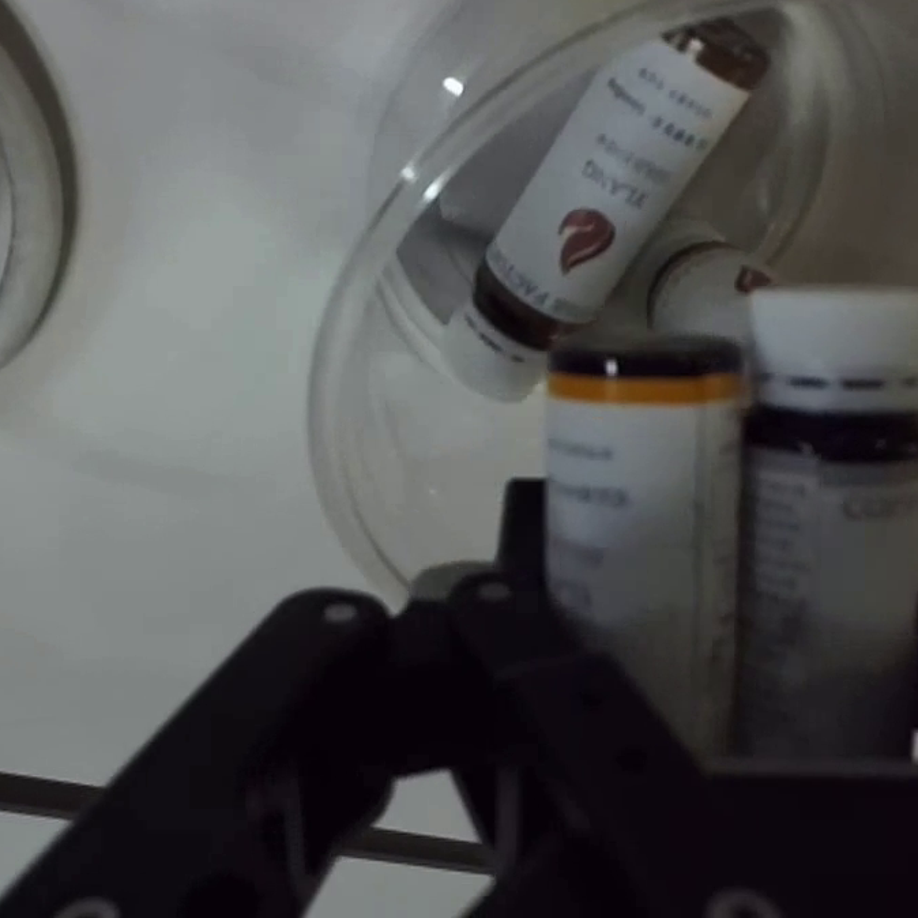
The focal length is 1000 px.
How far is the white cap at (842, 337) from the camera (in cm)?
12.1
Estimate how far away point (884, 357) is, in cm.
12.4
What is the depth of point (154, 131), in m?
0.18
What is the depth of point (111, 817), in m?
0.09
